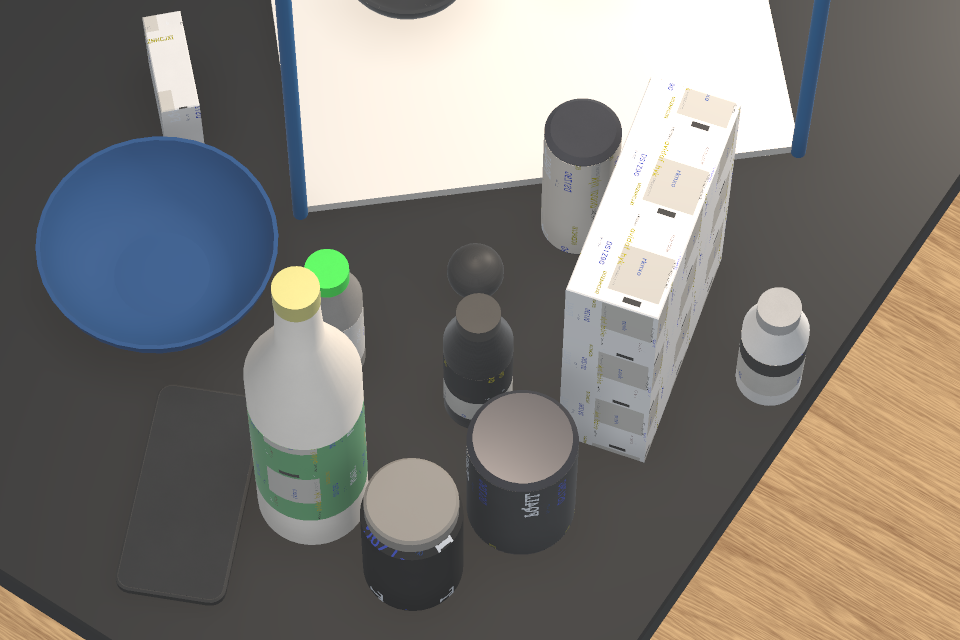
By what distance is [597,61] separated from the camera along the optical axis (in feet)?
8.794

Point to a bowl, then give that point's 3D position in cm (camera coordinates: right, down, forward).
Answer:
(157,244), at (-22.8, -5.3, 261.5)

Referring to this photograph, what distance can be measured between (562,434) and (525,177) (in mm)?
272

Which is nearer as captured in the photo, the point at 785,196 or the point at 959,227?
the point at 785,196

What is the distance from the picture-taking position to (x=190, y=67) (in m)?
2.610

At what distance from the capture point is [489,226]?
2.627m

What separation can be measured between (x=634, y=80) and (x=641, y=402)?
0.310 m

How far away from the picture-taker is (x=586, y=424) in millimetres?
2522

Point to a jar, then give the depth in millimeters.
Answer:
(412,534), 2396 millimeters

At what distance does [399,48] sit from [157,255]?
23.9 cm

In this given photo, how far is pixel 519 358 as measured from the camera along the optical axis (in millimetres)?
2579

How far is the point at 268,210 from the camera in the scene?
2574mm

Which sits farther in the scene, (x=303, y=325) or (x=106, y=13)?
(x=106, y=13)

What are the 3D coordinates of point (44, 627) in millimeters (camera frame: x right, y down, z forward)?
(-402, 284, 3420)

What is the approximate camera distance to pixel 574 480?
2.458m

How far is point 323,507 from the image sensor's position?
246.2cm

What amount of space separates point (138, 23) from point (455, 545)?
1.684ft

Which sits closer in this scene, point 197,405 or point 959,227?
point 197,405

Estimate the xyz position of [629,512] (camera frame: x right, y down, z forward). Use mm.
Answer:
(102, 131, 2525)
